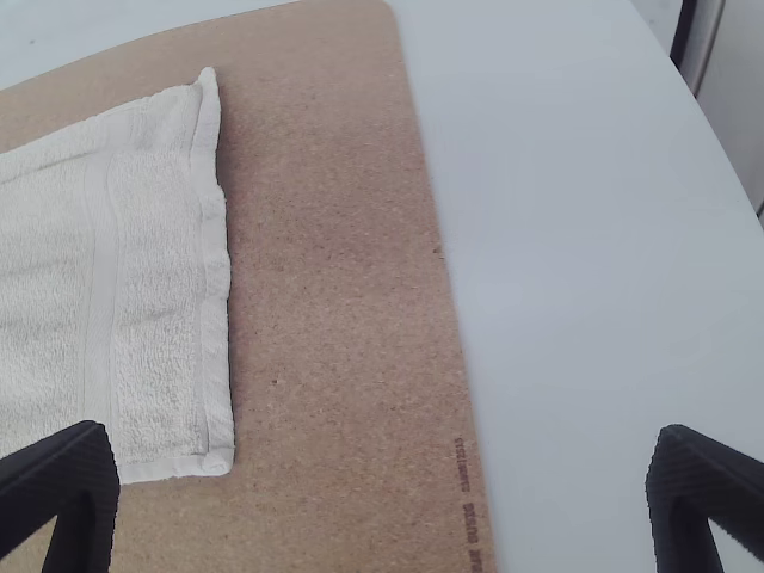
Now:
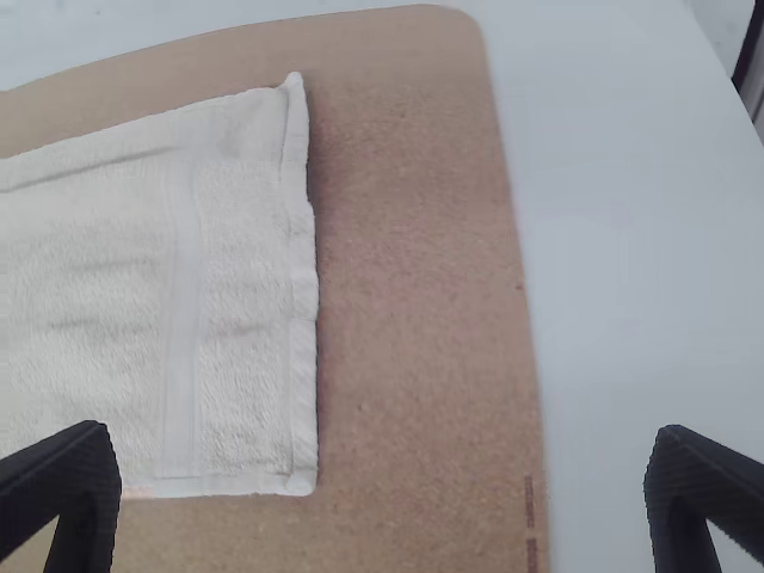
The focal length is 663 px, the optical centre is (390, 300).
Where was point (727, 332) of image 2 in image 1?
[666, 277]
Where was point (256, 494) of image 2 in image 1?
[174, 479]
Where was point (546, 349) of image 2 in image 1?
[467, 307]
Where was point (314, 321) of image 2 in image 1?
[225, 299]
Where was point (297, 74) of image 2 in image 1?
[211, 69]
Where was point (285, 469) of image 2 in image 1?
[201, 449]
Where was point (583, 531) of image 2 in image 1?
[526, 496]
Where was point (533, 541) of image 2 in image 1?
[470, 506]
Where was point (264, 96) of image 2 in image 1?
[179, 93]
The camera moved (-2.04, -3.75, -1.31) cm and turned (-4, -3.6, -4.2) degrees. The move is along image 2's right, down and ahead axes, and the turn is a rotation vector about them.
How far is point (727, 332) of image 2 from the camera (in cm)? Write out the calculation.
In image 1: (666, 277)
Lens distortion: too large to triangulate
Depth ≈ 30.1 cm
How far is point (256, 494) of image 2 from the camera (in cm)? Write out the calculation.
In image 1: (174, 479)
Lens distortion: too large to triangulate
Depth ≈ 29.4 cm
